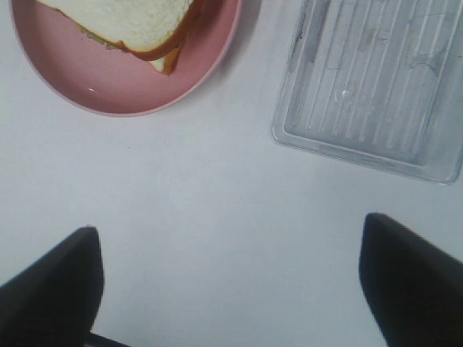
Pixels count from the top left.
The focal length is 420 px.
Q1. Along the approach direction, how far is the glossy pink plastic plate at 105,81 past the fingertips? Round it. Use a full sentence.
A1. Along the tool axis, the glossy pink plastic plate at 105,81 sits beyond the tool tip by 27 cm.

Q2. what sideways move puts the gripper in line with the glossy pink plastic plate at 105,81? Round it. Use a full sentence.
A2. To be in line with the glossy pink plastic plate at 105,81, the fingertips should slide 10 cm to the left.

